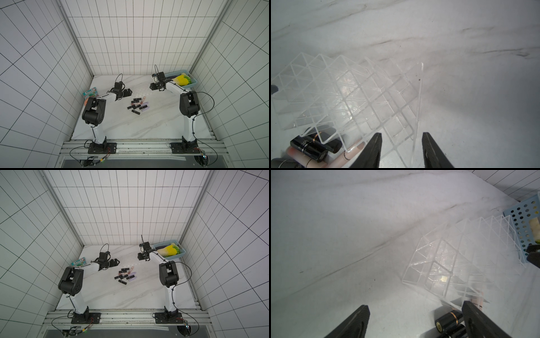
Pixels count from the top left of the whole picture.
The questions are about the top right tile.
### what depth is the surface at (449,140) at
about 152 mm

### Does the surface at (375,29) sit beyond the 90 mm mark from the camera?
yes

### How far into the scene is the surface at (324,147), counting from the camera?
about 180 mm

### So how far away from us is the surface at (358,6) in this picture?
about 233 mm

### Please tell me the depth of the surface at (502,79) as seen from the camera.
about 150 mm

